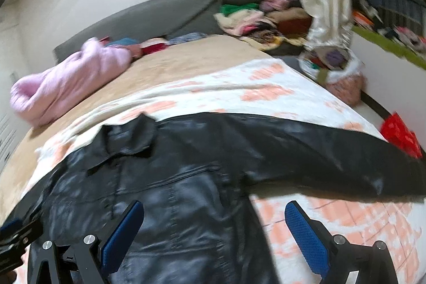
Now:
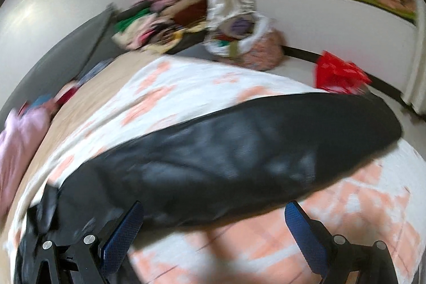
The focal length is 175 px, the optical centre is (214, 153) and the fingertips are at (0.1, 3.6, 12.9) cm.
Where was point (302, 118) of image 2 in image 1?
[383, 156]
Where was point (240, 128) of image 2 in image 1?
[353, 146]
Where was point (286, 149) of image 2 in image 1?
[371, 170]
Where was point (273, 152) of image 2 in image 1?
[365, 169]
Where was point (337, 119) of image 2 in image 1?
[399, 166]
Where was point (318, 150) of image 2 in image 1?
[385, 179]
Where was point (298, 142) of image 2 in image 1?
[377, 169]
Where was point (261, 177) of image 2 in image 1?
[357, 179]
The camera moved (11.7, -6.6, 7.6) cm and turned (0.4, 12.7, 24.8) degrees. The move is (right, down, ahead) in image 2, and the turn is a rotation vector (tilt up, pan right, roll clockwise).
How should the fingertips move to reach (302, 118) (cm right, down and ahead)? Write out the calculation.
In image 1: (383, 156)
Lens distortion: too large to triangulate
Depth ≈ 16.2 cm
Right of the camera ≈ 9.1 cm
Down from the camera ≈ -3.7 cm
From the fingertips = (right, down, depth) − fingertips = (9.1, -3.7, 16.2) − (0.1, 3.6, 12.9) = (9.0, -7.3, 3.3) cm
Would closing now pinch that exact spot? no
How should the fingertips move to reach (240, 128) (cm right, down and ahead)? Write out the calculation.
In image 1: (353, 146)
Lens distortion: too large to triangulate
Depth ≈ 17.7 cm
Right of the camera = (x − centre x) × depth / focal length = (240 − 214) × 17.7 / 175 = 2.6 cm
Down from the camera = (y − centre y) × depth / focal length = (128 − 153) × 17.7 / 175 = -2.5 cm
From the fingertips = (right, down, depth) − fingertips = (2.6, -2.5, 17.7) − (0.1, 3.6, 12.9) = (2.5, -6.1, 4.8) cm
Would closing now pinch that exact spot? no
